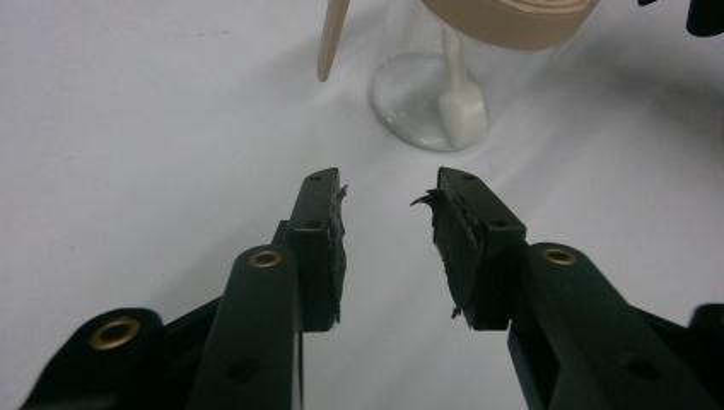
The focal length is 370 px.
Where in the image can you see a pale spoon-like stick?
(458, 94)

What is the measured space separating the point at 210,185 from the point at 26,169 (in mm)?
80

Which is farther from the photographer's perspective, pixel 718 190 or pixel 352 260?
pixel 718 190

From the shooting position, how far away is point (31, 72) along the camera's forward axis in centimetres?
18.7

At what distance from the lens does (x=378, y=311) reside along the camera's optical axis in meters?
0.168

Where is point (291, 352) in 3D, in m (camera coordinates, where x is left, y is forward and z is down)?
(0.010, 0.054, 0.021)

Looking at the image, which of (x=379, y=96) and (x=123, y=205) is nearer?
(x=123, y=205)

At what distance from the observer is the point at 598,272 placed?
6.9 cm

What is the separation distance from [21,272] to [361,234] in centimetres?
14.2

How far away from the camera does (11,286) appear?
14.7 cm

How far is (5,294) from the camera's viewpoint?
0.145 meters

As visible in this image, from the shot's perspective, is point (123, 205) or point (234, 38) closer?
point (123, 205)

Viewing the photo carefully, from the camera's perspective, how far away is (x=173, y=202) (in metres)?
0.172

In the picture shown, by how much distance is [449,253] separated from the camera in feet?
0.314

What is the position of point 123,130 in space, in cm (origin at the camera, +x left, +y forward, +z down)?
(11.8, 18.2, -3.7)

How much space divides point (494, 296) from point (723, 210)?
9.87 inches

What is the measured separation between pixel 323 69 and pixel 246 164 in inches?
2.79

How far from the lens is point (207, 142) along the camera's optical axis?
18.8cm
